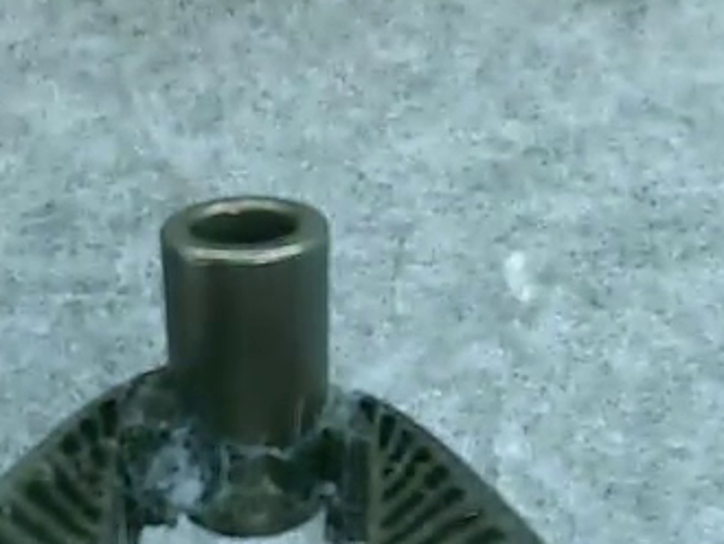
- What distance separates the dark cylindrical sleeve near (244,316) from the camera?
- 9.7 cm
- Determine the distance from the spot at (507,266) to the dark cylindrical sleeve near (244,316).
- 9.3 cm
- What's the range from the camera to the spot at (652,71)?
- 19.1 cm
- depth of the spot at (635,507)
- 17.1 cm
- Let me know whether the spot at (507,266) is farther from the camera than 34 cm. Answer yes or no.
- no
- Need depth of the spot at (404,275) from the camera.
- 18.1 cm
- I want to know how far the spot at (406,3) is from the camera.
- 19.5 cm
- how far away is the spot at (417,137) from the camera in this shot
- 18.8 cm
